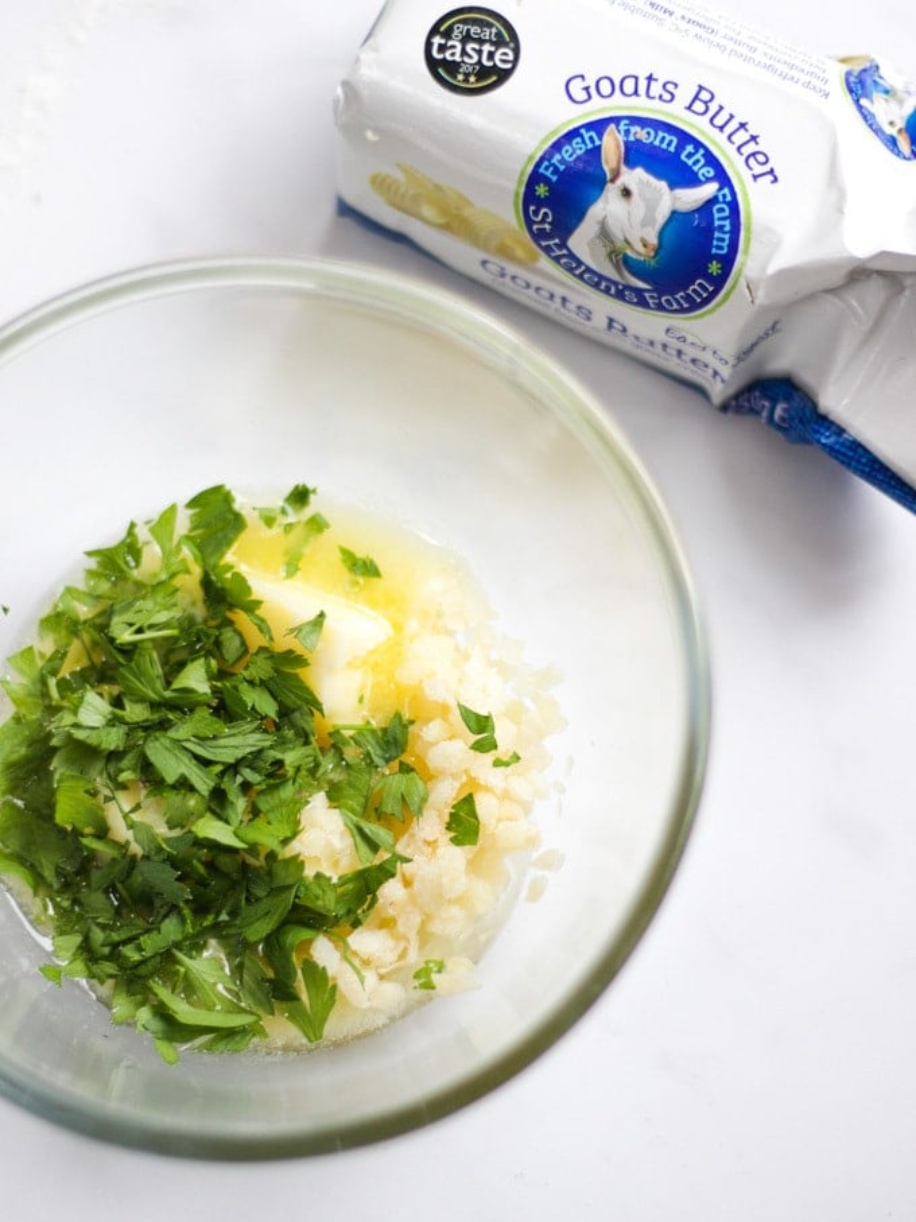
object width the round logo on packaging at (636, 212) (inches):
2.0
the black circular sticker at (472, 50) real width (inches):
0.8
